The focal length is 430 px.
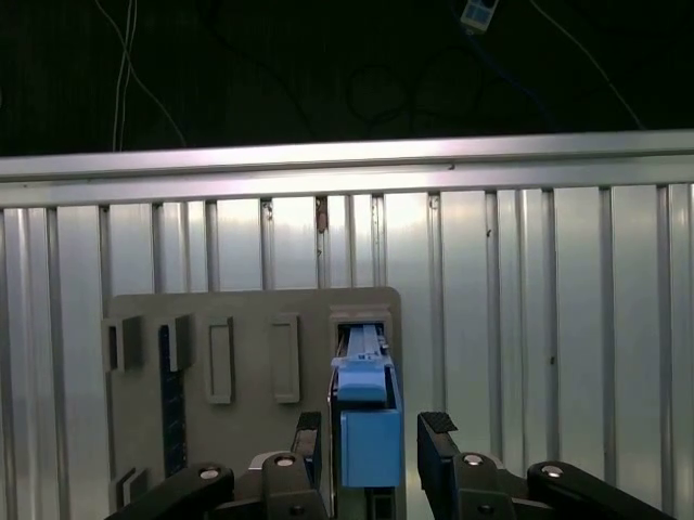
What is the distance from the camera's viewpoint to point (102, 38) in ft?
3.845

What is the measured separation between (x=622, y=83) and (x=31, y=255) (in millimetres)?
1334

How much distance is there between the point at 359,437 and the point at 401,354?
0.161 meters

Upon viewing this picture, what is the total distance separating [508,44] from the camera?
1.118 metres

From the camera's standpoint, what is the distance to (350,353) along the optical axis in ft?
0.628

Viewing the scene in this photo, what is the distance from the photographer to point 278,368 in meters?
0.294

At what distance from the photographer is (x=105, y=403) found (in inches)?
12.39

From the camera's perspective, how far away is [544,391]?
0.305 m

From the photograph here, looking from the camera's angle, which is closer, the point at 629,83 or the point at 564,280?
the point at 564,280

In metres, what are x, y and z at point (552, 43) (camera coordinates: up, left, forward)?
(0.580, -0.545, 1.115)

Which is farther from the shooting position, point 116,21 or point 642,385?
point 116,21

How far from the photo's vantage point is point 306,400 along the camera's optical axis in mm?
301

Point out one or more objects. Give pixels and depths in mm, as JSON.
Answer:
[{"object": "disk", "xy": [365, 374], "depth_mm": 153}, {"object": "grey fixture", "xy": [251, 314], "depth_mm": 302}]

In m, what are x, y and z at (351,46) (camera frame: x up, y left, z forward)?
(0.582, -0.020, 1.137)

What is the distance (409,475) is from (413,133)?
38.44 inches

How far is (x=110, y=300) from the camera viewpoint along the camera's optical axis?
315 millimetres

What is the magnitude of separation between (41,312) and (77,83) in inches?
44.80
